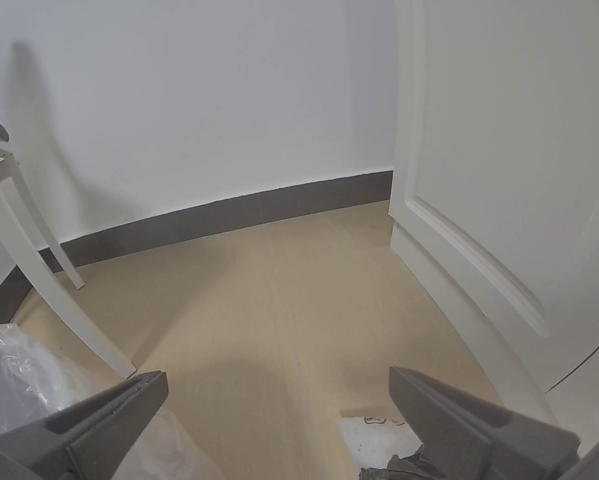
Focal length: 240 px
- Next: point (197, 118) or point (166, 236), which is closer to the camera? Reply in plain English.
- Of point (197, 118) and point (166, 236), the shallower in depth is point (197, 118).
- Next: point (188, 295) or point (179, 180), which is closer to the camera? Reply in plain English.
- Of point (188, 295) and point (179, 180), the shallower in depth is point (188, 295).
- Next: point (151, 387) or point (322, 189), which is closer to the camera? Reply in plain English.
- Of point (151, 387) and point (322, 189), the shallower in depth is point (151, 387).
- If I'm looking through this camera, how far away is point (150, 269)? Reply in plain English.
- The image puts point (150, 269) at a depth of 54.0 cm.
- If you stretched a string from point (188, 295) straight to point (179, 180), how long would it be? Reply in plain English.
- Straight-line distance, point (188, 295) to point (179, 180): 28.4 cm.
